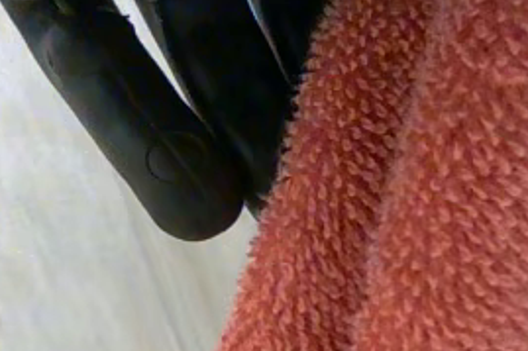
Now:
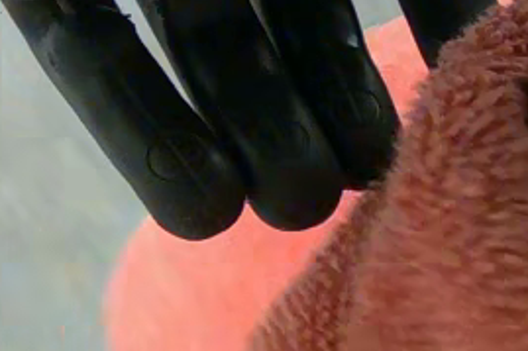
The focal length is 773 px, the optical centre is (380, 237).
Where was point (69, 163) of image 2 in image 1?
out of view
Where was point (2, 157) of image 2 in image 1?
out of view
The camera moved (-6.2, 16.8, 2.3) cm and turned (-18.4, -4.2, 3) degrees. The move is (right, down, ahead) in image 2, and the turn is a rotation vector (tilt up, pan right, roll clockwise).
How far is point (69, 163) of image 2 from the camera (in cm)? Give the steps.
Match in image 1: out of view, so can't triangulate
Estimated depth ~ 57.4 cm
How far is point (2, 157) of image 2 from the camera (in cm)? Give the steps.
Match in image 1: out of view, so can't triangulate
Estimated depth ~ 56.1 cm
